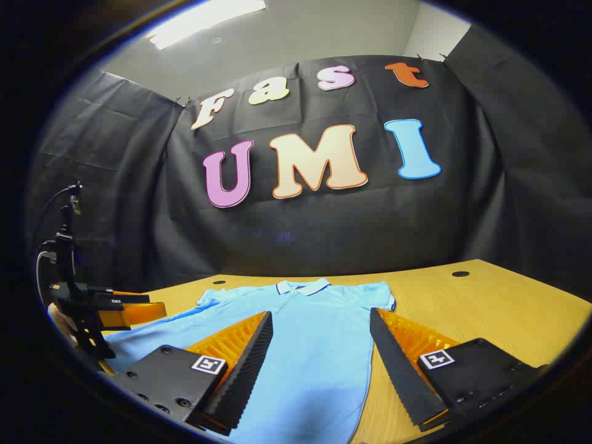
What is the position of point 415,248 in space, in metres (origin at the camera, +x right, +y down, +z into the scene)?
(0.426, 0.109, 0.606)

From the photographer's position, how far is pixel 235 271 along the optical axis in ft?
2.801

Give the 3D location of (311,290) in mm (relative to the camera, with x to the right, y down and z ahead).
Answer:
(42, 228, 542)

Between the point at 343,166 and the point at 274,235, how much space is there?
1.334ft

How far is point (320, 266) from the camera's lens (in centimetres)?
73.1

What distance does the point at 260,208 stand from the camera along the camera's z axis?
31.18 inches

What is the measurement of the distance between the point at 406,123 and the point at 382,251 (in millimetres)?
600

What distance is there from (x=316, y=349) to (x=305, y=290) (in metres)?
0.311

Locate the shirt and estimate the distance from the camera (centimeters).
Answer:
[314, 332], 29.2 centimeters

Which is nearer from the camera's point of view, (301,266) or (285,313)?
(285,313)

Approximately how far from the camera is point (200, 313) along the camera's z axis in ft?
1.270

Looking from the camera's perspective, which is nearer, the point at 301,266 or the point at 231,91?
the point at 301,266

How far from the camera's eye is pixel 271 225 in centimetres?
78.2

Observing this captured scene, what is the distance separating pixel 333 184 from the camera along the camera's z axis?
71.3cm

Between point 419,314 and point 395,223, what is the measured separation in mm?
425

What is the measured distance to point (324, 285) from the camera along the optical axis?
0.572m

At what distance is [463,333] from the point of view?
0.164 m

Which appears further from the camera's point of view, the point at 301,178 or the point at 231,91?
the point at 231,91
